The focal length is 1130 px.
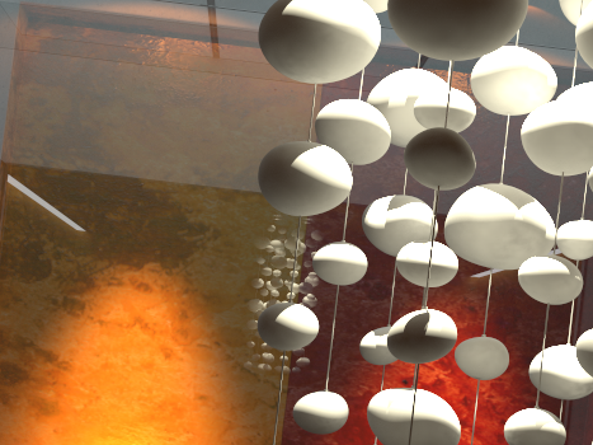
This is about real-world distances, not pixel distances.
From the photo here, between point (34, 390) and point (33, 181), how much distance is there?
3.67 ft

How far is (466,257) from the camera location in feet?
5.31

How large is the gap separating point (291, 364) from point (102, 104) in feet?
5.63

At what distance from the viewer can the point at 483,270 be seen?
607cm

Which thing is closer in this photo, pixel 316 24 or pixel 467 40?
pixel 467 40

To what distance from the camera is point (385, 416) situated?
141 centimetres

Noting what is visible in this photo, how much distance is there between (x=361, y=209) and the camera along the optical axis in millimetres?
6080

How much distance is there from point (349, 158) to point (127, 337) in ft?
14.8

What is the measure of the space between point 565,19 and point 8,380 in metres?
3.56

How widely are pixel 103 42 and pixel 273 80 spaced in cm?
93

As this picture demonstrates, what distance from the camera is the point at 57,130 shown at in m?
6.05

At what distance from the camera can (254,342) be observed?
19.6 ft

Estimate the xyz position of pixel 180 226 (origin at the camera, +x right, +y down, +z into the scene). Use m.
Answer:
(-0.62, 0.03, 6.03)

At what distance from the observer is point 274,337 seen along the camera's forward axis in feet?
4.54

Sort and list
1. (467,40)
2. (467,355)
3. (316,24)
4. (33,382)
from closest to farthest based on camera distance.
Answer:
(467,40), (316,24), (467,355), (33,382)

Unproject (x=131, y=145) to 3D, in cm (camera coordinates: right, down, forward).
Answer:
(-88, -41, 606)

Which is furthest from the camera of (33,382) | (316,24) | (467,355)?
(33,382)

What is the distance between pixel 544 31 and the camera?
6.23 m

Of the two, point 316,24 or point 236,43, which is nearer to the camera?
point 316,24

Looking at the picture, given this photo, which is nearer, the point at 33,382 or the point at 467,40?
the point at 467,40

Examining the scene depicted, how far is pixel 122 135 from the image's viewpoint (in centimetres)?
607

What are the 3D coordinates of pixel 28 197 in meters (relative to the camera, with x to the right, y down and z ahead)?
(-1.43, -0.13, 6.01)

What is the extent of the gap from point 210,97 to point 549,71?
4.60m
